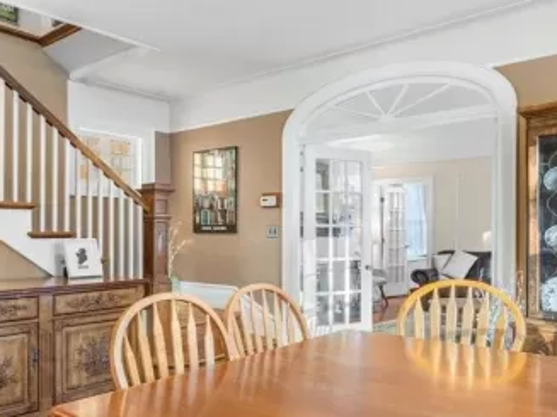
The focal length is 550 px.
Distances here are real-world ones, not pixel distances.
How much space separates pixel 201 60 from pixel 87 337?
2.51 meters

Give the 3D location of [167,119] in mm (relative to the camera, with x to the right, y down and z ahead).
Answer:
(-1234, -961, 5819)

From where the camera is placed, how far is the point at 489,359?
1980mm

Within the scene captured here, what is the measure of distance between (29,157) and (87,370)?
148 cm

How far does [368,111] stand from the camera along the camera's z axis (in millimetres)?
4718

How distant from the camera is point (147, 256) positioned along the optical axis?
11.8 ft

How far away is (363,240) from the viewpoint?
17.1 ft

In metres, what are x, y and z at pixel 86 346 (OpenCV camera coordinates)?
(-1.16, 0.83, 3.11)

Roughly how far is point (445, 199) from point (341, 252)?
495cm

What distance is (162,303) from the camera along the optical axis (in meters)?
1.98

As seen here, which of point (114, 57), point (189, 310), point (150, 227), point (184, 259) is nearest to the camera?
point (189, 310)

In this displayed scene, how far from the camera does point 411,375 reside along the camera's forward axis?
1743mm

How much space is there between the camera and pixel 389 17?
12.5 ft

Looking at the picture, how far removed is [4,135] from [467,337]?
3083 mm

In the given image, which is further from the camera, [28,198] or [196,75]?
[196,75]

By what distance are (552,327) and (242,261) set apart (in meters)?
2.67

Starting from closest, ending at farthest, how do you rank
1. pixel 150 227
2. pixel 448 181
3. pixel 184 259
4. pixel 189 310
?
pixel 189 310, pixel 150 227, pixel 184 259, pixel 448 181

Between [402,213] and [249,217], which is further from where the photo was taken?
[402,213]

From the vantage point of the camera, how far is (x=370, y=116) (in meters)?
4.71

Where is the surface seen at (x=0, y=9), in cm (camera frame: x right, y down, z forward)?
(-249, -178, 457)

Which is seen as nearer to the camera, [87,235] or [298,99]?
[87,235]

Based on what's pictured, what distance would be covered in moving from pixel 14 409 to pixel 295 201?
2862 millimetres

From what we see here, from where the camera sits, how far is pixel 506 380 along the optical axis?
172 cm
